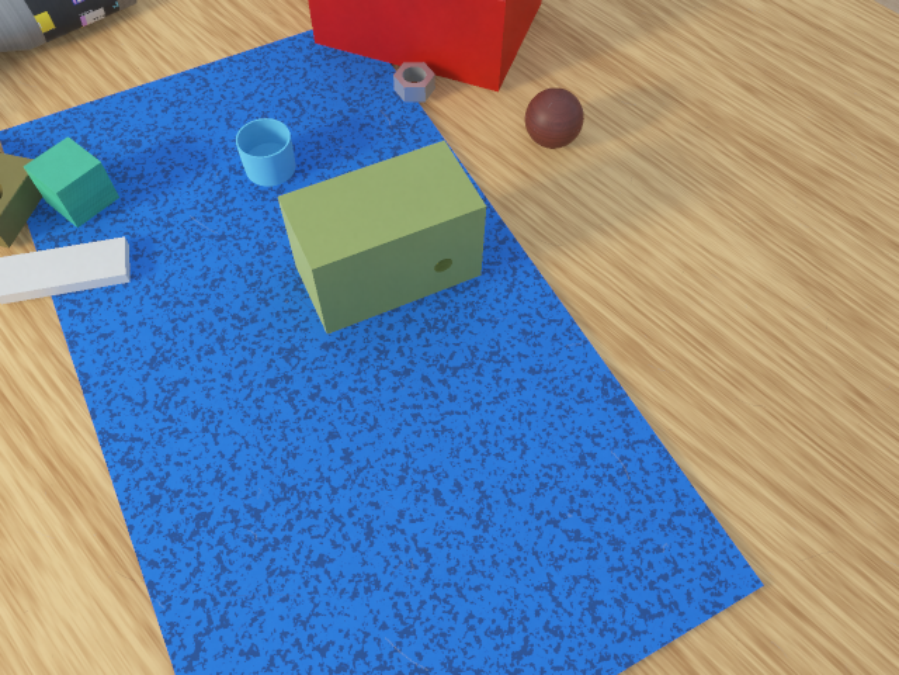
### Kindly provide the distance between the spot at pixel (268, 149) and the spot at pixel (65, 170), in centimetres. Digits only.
12.6

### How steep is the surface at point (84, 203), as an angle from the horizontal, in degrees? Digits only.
90

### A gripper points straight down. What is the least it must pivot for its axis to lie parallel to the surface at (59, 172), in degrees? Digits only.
90

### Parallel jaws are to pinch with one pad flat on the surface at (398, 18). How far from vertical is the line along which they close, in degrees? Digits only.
90

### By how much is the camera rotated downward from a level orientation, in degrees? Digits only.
59

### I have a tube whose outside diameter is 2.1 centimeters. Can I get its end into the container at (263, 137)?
yes

